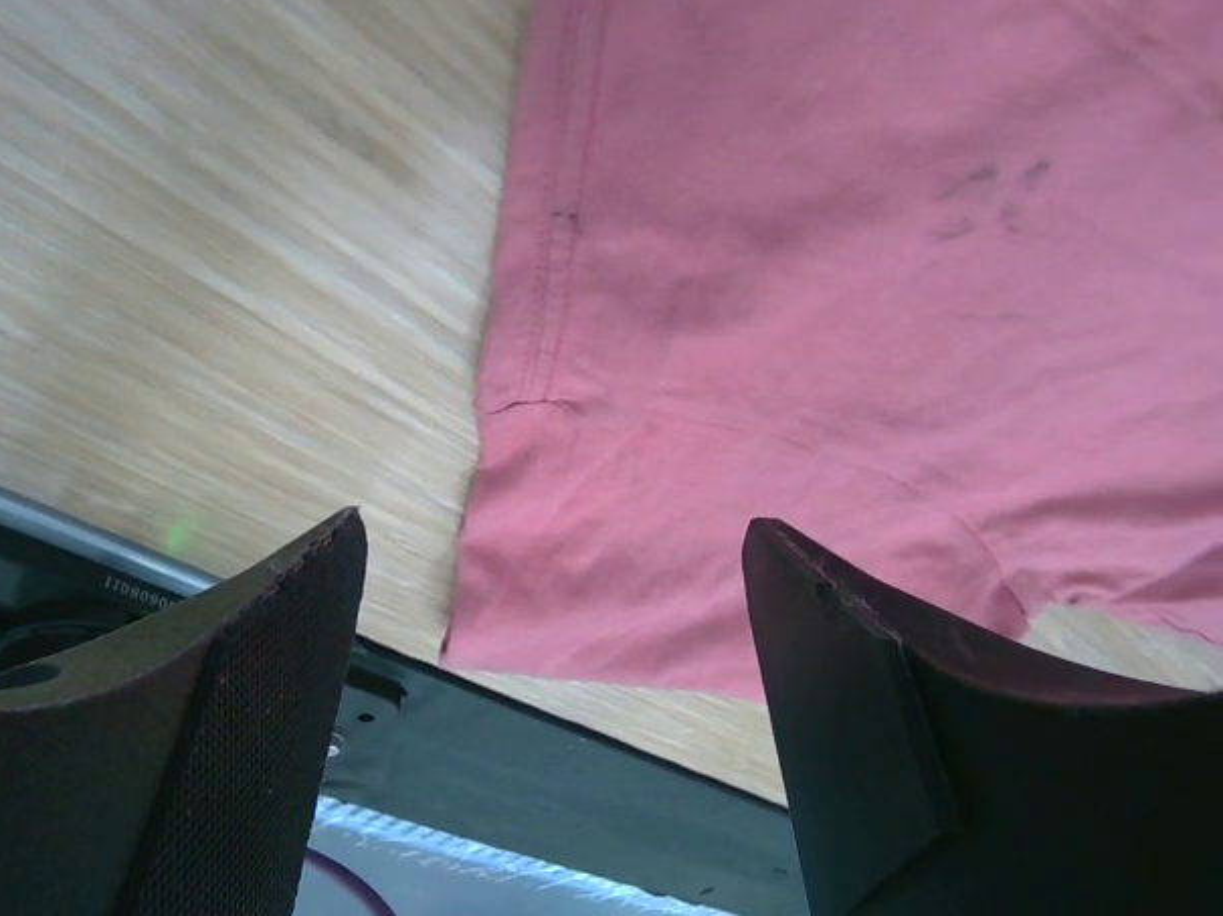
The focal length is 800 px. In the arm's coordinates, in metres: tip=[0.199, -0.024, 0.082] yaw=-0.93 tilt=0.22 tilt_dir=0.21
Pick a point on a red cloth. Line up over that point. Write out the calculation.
Red cloth: at (862, 253)
Spot straight below the gripper: (535, 327)
Error right in the image: about 0.083 m
Error up in the image: about 0.019 m
Image right, in the arm's axes = (cos(yaw), sin(yaw)) = (cos(-0.93), sin(-0.93)) = (0.598, -0.802)
Image up, in the arm's axes = (-sin(yaw), cos(yaw)) = (0.802, 0.598)
Move = error right * image right + error up * image up = 0.083 * (0.598, -0.802) + 0.019 * (0.802, 0.598) = (0.065, -0.055) m
Target = tip + move = (0.199, -0.024) + (0.065, -0.055) = (0.264, -0.079) m
Distance to move = sqrt(0.065^2 + (-0.055)^2) = 0.085 m
Lined up to begin with (within 0.02 m)? 0.085 >= 0.02, so no
